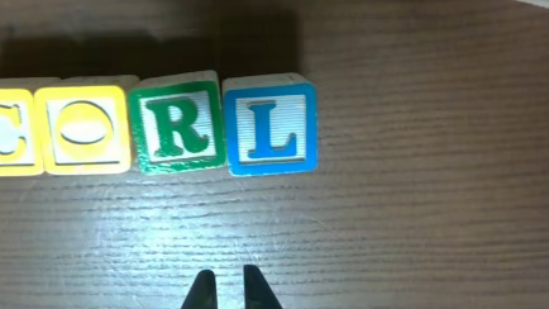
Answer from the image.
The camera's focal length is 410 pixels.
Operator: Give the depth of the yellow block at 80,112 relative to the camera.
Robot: 5.3 inches
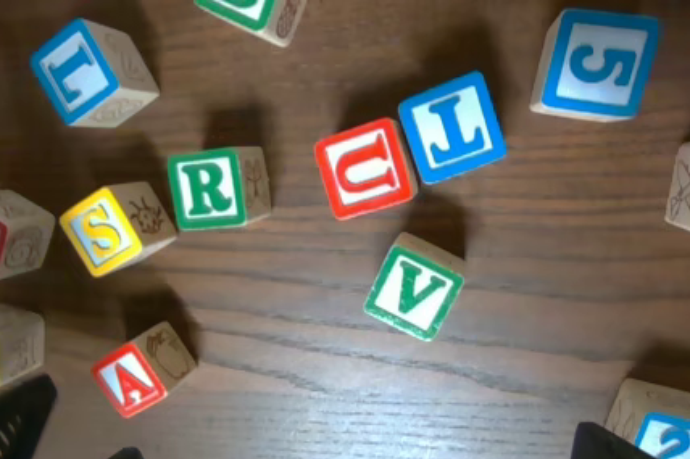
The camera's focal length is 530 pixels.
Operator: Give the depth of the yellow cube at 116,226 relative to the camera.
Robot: 8.5 inches
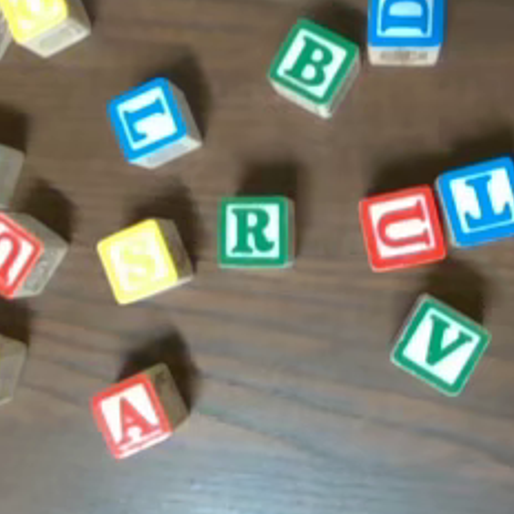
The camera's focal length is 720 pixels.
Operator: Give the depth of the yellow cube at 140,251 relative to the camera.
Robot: 12.6 inches
